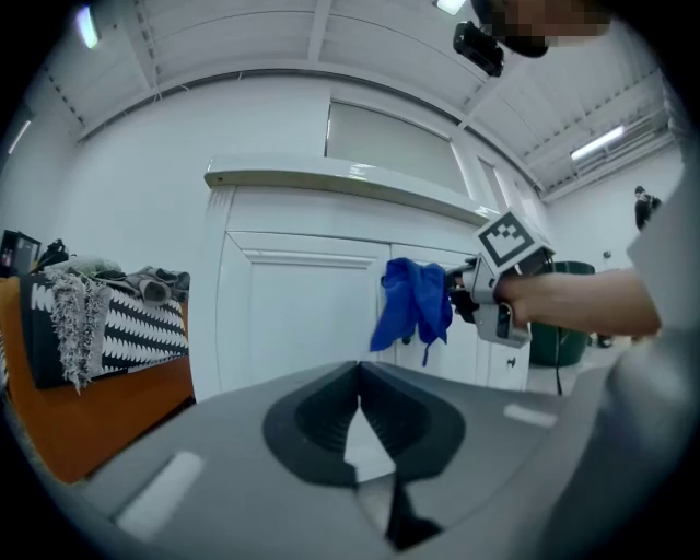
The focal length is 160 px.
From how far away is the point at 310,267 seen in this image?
10.09 inches

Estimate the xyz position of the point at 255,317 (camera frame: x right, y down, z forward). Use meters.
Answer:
(-0.146, 0.056, 0.219)

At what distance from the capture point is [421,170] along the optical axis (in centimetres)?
127.7

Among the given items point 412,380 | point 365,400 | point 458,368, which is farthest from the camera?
point 458,368

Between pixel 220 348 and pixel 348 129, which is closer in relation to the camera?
pixel 220 348

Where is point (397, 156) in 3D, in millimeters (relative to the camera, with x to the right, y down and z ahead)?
(376, -1071, 1216)

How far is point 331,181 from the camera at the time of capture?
0.257 meters

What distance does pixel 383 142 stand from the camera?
3.960ft

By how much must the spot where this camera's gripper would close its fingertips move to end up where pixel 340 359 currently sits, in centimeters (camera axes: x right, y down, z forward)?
(-2.9, 7.3, 13.6)

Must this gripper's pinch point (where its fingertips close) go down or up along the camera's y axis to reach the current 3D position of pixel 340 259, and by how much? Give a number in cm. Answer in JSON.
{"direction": "up", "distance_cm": 8.7}

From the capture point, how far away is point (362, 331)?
0.263 metres

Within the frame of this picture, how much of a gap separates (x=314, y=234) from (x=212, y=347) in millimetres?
237

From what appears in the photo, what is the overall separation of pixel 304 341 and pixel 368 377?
167 mm

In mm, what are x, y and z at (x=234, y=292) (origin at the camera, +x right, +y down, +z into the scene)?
(-177, 19, 213)

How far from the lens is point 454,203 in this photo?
0.324 metres

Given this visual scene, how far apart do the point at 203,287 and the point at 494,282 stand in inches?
15.09

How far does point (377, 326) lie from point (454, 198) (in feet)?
1.106

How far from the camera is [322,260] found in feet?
0.856

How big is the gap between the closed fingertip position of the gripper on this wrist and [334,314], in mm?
151

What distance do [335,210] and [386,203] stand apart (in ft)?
0.358

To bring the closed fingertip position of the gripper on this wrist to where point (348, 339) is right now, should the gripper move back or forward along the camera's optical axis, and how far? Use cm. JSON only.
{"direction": "forward", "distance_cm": 14.5}

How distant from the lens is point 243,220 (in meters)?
0.230

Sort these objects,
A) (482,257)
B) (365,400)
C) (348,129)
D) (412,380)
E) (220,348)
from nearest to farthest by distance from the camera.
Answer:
(412,380), (365,400), (482,257), (220,348), (348,129)

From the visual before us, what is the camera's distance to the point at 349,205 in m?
0.287

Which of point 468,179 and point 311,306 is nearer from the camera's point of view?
point 311,306

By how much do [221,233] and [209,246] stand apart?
0.028m

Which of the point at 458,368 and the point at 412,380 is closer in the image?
the point at 412,380
